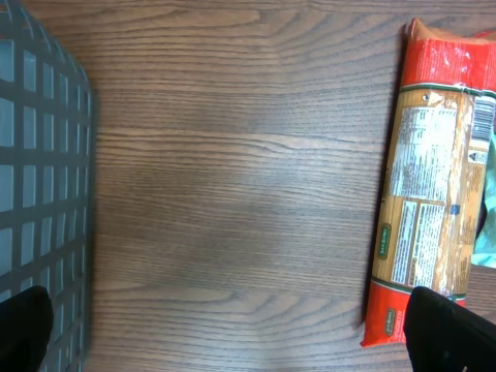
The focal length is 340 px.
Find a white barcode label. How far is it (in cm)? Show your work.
Pixel: (486, 102)
Edge pixels: (480, 146), (486, 96)
Apparent span = sqrt((486 - 480)^2 + (146 - 96)^2) = 50 px
Physical span: about 4.4 cm
Distance from the camera = focal length * physical span / apparent span = 340 * 4.4 / 50 = 29.9 cm
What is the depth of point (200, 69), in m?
0.34
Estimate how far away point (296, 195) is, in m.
0.34
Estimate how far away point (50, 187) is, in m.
0.26
